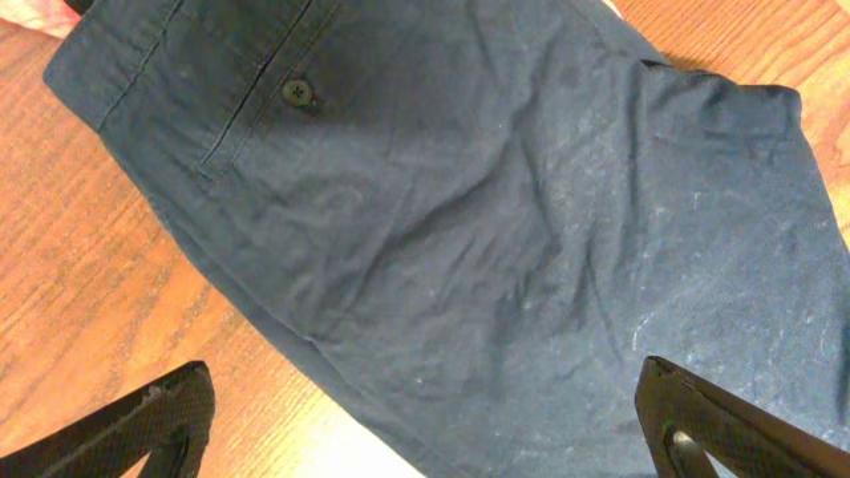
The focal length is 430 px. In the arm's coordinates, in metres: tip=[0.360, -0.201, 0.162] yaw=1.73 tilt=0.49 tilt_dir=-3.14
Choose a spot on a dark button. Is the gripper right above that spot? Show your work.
Dark button: pixel (296, 86)
Spot straight below the gripper: (400, 313)
Gap right in the picture ≈ -0.057 m
Gap up in the picture ≈ 0.124 m
Picture right, in the arm's axes = (cos(yaw), sin(yaw)) = (cos(1.73), sin(1.73)) = (-0.159, 0.987)
Picture up, in the arm's axes = (-sin(yaw), cos(yaw)) = (-0.987, -0.159)
Move = gap right * picture right + gap up * picture up = -0.057 * (-0.159, 0.987) + 0.124 * (-0.987, -0.159) = (-0.113, -0.076) m
New position = tip + move = (0.360, -0.201) + (-0.113, -0.076) = (0.247, -0.277) m
Distance to move = sqrt((-0.113)^2 + (-0.076)^2) = 0.136 m
Lined up (within 0.02 m)? 0.136 >= 0.02, so no
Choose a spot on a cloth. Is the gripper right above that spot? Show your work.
Cloth: pixel (494, 210)
Spot straight below the gripper: (400, 313)
Gap right in the picture ≈ 0.054 m
Gap up in the picture ≈ 0.058 m
Picture right, in the arm's axes = (cos(yaw), sin(yaw)) = (cos(1.73), sin(1.73)) = (-0.159, 0.987)
Picture up, in the arm's axes = (-sin(yaw), cos(yaw)) = (-0.987, -0.159)
Move = gap right * picture right + gap up * picture up = 0.054 * (-0.159, 0.987) + 0.058 * (-0.987, -0.159) = (-0.066, 0.044) m
New position = tip + move = (0.360, -0.201) + (-0.066, 0.044) = (0.294, -0.157) m
Distance to move = sqrt((-0.066)^2 + 0.044^2) = 0.079 m
Lined up (within 0.02 m)? 0.079 >= 0.02, so no
